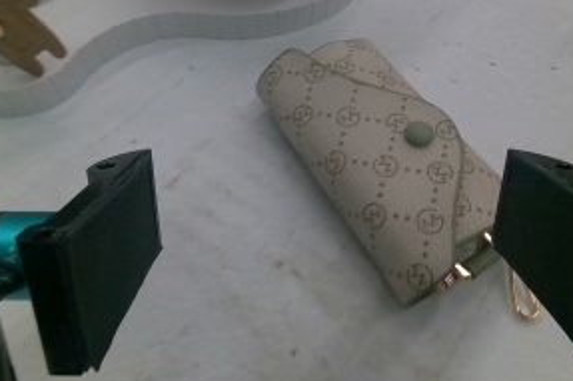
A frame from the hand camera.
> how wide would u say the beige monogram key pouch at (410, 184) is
approx. 0.051 m
